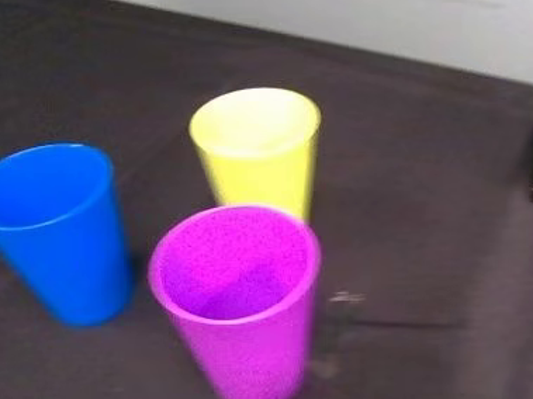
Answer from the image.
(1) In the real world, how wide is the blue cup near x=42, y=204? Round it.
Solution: 2 inches or so.
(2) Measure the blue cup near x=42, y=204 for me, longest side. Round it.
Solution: I make the blue cup near x=42, y=204 about 4 inches.
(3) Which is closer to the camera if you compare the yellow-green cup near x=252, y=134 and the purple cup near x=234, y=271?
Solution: The purple cup is nearer.
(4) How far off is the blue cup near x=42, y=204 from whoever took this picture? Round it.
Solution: Close to 11 inches.
